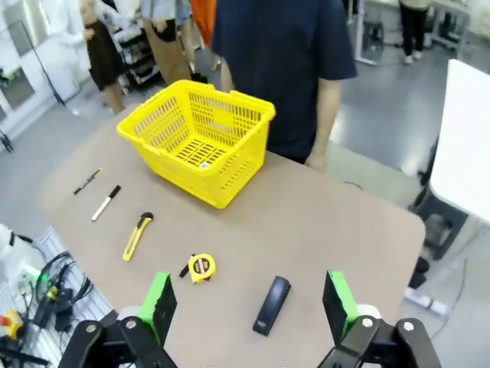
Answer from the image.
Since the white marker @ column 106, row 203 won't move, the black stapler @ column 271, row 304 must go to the left in the image to meet it.
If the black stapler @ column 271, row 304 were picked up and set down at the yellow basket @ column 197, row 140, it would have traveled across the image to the left.
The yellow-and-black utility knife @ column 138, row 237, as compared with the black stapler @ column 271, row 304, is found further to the left in the image.
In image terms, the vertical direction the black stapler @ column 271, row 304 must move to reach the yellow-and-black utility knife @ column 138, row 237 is up.
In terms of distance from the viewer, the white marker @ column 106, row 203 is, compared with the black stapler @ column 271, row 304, farther.
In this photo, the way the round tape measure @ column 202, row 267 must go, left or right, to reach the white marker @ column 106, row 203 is left.
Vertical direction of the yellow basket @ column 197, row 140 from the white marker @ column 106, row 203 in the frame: up
